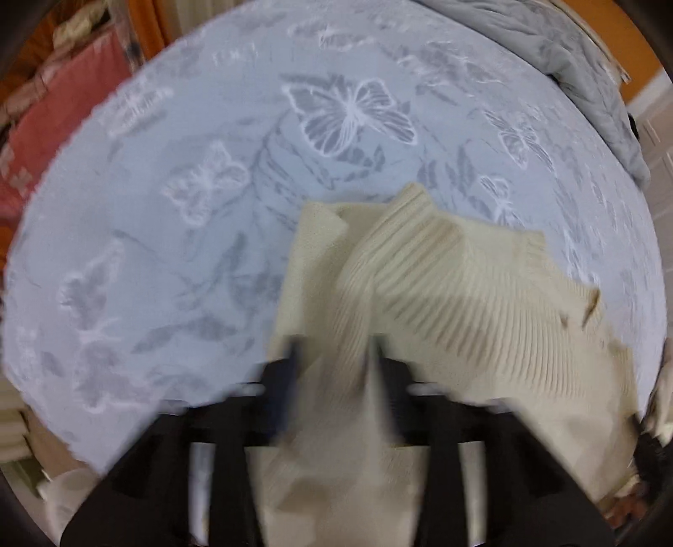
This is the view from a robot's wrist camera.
The 3D distance between the spot at pixel (297, 306) and the pale blue butterfly bedspread at pixel (189, 189) comes to 5 inches.
Checking the pale blue butterfly bedspread at pixel (189, 189) against the spot at pixel (223, 83), the one with less depth is the pale blue butterfly bedspread at pixel (189, 189).
The picture puts the spot at pixel (422, 239) at a depth of 6 inches.
Seen from the camera, the spot at pixel (478, 257) lies further off than the spot at pixel (295, 347) by about 2 inches.
When the spot at pixel (297, 306) and the spot at pixel (196, 215) are compared by camera distance, the farther is the spot at pixel (196, 215).
